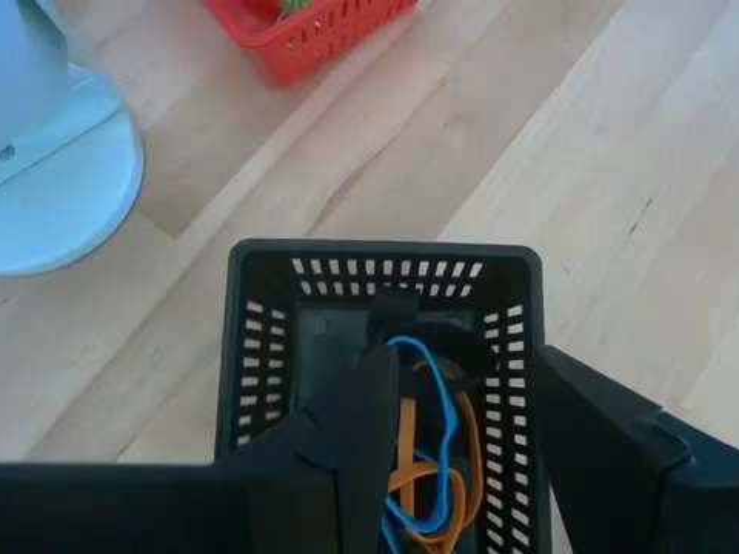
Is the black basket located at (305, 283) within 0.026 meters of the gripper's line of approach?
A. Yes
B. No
B.
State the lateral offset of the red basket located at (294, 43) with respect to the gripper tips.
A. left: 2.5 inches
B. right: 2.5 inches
A.
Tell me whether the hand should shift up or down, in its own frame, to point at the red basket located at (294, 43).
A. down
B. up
B.
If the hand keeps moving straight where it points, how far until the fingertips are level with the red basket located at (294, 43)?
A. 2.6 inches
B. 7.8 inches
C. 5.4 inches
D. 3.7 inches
C.
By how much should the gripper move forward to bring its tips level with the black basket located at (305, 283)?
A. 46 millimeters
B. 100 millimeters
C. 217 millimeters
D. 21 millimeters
B.
